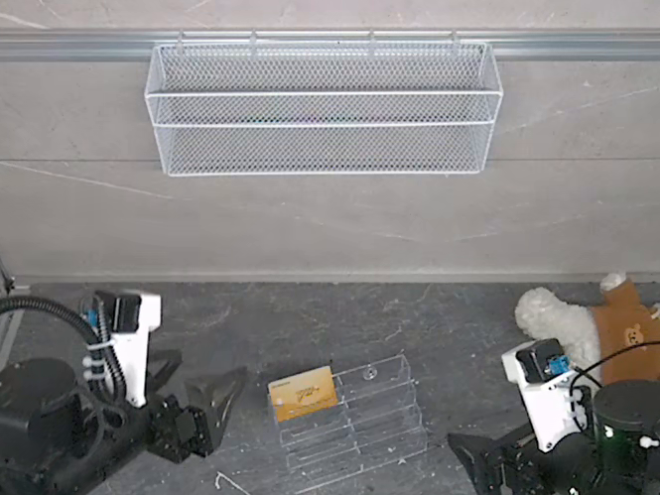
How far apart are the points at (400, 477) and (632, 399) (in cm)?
49.2
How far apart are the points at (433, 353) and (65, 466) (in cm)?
69.0
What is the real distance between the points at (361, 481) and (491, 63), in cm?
56.8
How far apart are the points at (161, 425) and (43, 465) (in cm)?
10.9
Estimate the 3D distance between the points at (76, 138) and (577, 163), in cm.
74.3
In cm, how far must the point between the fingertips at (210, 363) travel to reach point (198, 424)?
9.9
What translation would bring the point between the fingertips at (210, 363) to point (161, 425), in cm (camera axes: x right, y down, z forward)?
-2.8, 4.8, -9.1
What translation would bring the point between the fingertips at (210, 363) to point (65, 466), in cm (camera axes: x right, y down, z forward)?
-8.9, 7.3, -14.3
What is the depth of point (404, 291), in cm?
123.1
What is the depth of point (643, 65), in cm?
98.9
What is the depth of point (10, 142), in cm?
106.0
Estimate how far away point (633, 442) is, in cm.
52.7
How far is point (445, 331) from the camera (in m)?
1.170
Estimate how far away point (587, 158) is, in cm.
107.7
